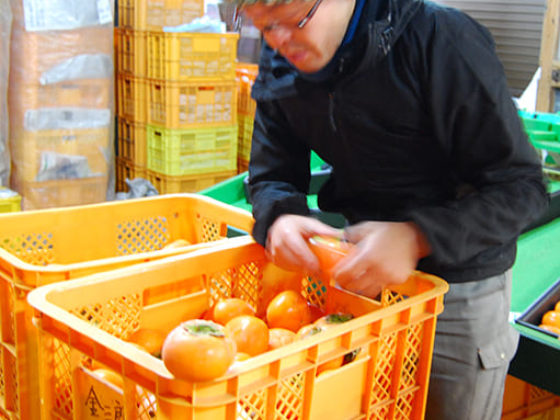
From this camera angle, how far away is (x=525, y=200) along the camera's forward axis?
1223 millimetres

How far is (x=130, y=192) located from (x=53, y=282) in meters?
4.65

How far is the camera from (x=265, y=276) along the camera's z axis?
159cm

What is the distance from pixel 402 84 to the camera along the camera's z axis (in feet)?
4.01

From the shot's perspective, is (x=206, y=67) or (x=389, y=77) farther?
(x=206, y=67)

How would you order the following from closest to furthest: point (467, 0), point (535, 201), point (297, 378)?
point (297, 378), point (535, 201), point (467, 0)

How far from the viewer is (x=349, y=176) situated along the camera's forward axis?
1.44m

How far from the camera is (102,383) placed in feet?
3.37

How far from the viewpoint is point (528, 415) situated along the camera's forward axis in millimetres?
2199

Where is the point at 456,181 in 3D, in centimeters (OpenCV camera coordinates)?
(34, -6, 136)

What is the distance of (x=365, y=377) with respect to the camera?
115 centimetres

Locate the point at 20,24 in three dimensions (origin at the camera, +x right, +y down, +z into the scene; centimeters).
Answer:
(-173, -124, 479)

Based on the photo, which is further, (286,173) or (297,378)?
(286,173)

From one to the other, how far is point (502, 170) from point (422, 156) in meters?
0.16

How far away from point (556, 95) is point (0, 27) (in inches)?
182

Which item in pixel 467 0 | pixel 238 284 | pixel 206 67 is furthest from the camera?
pixel 467 0

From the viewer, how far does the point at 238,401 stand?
959mm

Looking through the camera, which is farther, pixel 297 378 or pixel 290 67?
pixel 290 67

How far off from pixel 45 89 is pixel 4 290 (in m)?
3.86

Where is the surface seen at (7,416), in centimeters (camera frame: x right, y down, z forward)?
(-56, 42, 152)

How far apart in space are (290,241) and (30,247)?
0.67m

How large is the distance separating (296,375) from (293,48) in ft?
1.75

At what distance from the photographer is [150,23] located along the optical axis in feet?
18.3
